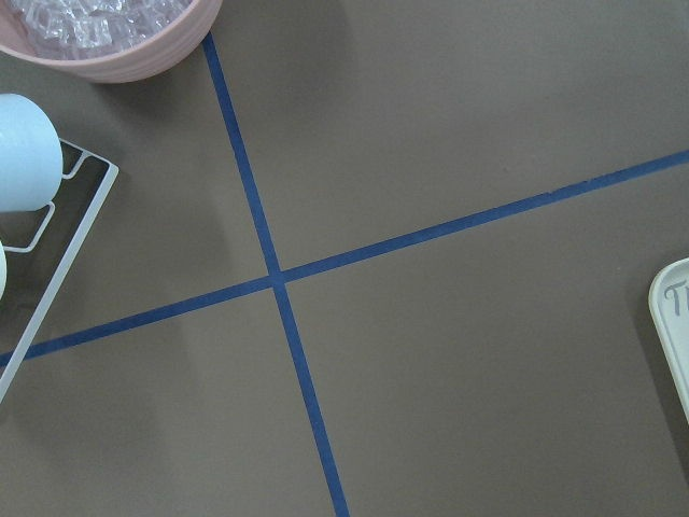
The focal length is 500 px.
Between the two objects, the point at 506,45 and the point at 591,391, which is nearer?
the point at 591,391

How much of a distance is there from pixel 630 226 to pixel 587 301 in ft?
0.236

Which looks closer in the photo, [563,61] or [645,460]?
[645,460]

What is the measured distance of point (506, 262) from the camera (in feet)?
1.338

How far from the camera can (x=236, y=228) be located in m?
0.410

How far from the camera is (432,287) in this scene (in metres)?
0.406

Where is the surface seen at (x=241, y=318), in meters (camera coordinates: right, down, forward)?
(-0.083, 0.046, 0.404)

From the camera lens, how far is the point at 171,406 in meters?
0.397

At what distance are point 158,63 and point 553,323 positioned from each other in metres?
0.362

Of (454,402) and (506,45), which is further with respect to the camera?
(506,45)

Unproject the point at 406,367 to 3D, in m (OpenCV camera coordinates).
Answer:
(0.049, 0.085, 0.400)

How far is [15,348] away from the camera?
400 mm

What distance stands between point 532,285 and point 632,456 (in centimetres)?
15.4

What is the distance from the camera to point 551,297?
40.5cm

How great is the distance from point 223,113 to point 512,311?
289 millimetres

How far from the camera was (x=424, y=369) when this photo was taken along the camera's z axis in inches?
15.75

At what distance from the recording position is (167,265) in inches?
16.01

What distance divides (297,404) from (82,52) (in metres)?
0.312

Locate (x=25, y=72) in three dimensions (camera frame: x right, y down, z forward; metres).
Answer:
(-0.270, -0.160, 0.421)

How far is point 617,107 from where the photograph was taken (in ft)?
1.376

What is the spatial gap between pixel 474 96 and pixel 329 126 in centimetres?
12.4
